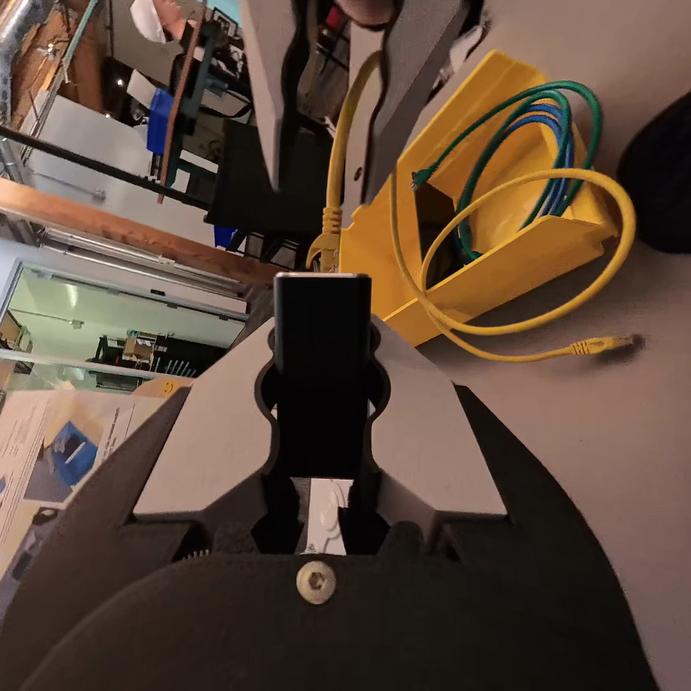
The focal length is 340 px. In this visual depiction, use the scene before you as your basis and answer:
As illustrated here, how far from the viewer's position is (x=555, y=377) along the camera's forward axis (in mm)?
319

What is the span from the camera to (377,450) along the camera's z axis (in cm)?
7.6

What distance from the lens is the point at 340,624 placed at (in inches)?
1.79

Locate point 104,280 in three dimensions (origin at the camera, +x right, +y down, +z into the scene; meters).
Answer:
(-2.708, -0.728, 3.602)

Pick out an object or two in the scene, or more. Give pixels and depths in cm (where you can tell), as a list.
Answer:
- black switch (322, 363): 9.7 cm
- yellow cord (335, 151)

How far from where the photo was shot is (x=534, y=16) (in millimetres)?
438

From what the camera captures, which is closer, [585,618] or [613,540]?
[585,618]

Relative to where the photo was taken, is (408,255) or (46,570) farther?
(408,255)

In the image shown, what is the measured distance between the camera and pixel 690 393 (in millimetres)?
244

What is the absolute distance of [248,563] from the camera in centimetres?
5.2

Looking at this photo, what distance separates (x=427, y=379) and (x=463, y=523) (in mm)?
42

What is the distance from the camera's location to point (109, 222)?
2.55 meters

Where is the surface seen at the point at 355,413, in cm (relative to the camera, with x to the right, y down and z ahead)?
(0.2, 2.0, 10.1)

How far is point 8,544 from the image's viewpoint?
0.38m

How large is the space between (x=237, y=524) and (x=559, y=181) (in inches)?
13.63

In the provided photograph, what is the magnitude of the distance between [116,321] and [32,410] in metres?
4.75

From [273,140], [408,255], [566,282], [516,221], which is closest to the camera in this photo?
[273,140]

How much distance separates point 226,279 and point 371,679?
5.24m
